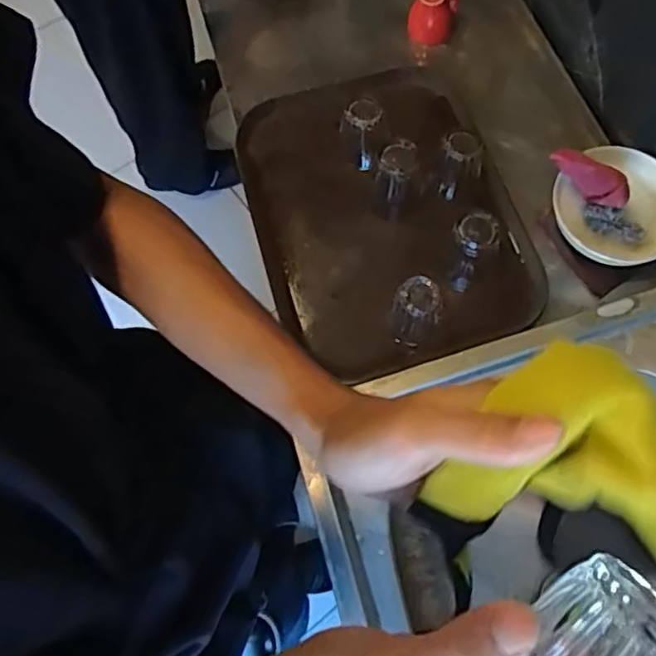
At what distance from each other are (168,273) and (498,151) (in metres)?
0.560

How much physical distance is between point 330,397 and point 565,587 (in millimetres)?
124

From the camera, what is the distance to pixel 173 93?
156.9 centimetres

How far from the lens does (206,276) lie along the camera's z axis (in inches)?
15.01

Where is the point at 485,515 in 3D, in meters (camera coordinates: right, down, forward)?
(0.061, 0.071, 0.250)

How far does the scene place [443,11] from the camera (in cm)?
85.2

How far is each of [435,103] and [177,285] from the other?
58.3 cm

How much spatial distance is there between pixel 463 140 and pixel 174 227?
1.453 ft

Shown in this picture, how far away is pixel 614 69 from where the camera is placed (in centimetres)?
72.2

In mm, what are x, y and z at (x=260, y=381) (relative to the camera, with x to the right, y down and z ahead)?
(-32, 25, 326)

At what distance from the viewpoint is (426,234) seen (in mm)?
773

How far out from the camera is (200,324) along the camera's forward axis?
370mm

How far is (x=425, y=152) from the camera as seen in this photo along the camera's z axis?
819 mm

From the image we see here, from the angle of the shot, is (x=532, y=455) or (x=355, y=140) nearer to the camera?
(x=532, y=455)

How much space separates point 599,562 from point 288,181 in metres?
0.674

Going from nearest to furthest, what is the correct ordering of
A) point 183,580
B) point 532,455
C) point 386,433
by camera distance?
point 532,455, point 386,433, point 183,580

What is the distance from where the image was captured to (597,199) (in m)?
0.688

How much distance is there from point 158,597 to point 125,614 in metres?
0.086

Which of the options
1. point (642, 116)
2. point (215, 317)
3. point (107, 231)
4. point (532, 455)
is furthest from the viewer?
point (642, 116)

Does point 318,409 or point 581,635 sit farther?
point 318,409

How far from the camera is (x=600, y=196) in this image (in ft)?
2.243

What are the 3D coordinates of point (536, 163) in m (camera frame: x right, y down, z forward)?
(0.264, -0.208, 0.775)

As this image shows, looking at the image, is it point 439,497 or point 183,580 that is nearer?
point 439,497
